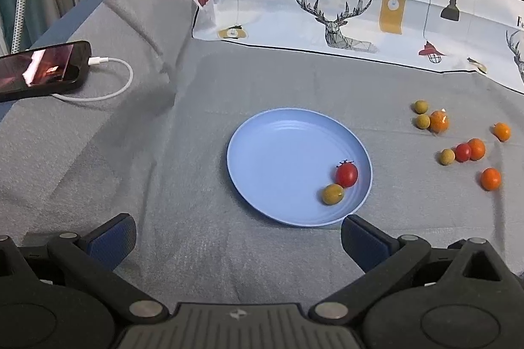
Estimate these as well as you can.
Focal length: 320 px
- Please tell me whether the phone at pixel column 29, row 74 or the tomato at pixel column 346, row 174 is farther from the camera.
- The tomato.
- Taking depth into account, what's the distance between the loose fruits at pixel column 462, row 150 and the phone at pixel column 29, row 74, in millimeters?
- 625 mm.
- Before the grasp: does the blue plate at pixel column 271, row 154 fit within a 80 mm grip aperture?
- Nope.
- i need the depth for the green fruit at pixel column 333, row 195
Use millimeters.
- 379 mm.
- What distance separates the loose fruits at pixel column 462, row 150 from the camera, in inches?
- 17.1 in.
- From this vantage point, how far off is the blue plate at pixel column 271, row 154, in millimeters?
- 434 mm.
